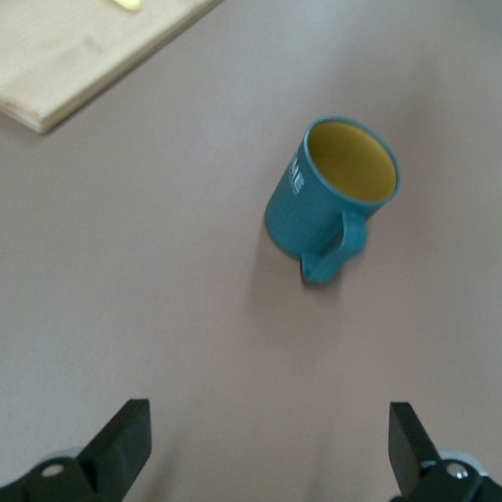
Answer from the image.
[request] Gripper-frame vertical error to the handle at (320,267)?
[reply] The up/down move of the end effector in its own frame that lines it up with the handle at (320,267) is 3.9 centimeters up.
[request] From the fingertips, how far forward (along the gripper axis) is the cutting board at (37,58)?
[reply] Around 17.9 centimeters to go.
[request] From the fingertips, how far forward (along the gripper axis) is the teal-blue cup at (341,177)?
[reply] Around 19.2 centimeters to go.
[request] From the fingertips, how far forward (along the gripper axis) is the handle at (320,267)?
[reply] Around 15.8 centimeters to go.
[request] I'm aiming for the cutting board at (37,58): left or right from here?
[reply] From what I can see, left.
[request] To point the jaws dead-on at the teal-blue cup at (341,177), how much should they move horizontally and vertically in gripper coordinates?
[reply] Aligning the claw with the teal-blue cup at (341,177) in the tool frame takes 4.8 centimeters to the right and 11.2 centimeters up.
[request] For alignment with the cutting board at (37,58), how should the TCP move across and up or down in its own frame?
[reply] To line the gripper up with the cutting board at (37,58) in its own frame, it should move 20.0 centimeters to the left and 20.7 centimeters up.
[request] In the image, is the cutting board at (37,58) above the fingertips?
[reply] Yes.
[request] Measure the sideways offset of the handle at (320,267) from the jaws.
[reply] Just about 2.8 centimeters to the right.
